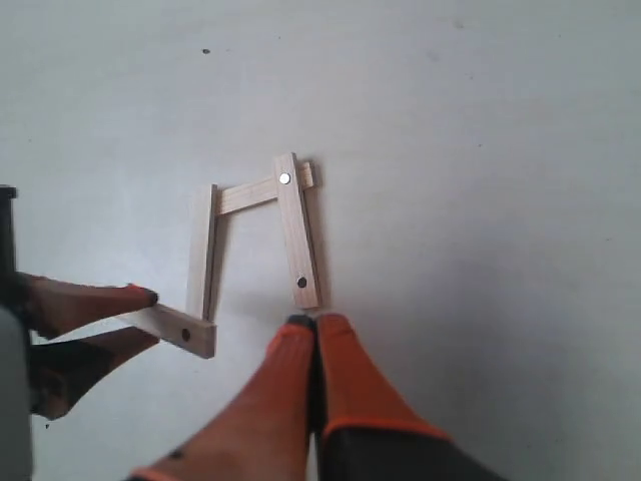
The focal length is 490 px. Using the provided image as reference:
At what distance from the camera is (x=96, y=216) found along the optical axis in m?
0.448

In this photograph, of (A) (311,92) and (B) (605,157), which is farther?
(A) (311,92)

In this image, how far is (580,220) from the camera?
281 millimetres

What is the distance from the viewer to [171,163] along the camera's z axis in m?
0.419

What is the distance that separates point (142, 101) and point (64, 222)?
0.447 feet

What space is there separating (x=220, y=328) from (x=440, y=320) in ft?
0.539

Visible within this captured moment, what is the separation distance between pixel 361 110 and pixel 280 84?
2.88 inches

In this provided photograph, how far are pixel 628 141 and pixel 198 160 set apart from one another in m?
0.300

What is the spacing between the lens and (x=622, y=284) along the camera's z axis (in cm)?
26.8

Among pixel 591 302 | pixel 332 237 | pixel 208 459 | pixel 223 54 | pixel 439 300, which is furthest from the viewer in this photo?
pixel 223 54

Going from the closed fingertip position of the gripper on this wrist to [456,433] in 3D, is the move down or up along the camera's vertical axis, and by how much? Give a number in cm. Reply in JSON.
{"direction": "down", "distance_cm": 9.3}

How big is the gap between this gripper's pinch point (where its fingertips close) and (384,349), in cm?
20.7

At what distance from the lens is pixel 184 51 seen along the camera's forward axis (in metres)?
0.433

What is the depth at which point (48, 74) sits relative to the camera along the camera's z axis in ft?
1.673

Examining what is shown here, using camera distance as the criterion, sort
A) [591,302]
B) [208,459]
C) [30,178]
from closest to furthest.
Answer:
[208,459] < [591,302] < [30,178]

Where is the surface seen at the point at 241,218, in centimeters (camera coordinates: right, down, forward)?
(-5.9, -0.1, 38.0)

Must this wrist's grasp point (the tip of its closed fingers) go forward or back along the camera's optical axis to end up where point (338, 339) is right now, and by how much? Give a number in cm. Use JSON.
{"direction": "back", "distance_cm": 1.9}

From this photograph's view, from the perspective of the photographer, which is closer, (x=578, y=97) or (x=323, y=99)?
(x=578, y=97)

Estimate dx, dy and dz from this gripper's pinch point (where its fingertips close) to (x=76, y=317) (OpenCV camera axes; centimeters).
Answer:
(-10.5, 1.1, 9.7)

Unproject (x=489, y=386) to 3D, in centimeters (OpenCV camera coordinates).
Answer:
(9.8, 9.6, 28.8)

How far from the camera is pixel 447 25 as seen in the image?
0.333m

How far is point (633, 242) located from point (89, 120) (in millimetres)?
450

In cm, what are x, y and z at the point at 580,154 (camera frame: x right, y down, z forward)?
(15.0, -3.7, 28.6)

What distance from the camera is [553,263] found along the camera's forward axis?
0.930 feet

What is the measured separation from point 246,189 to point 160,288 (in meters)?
0.111

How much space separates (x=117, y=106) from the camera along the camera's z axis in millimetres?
458
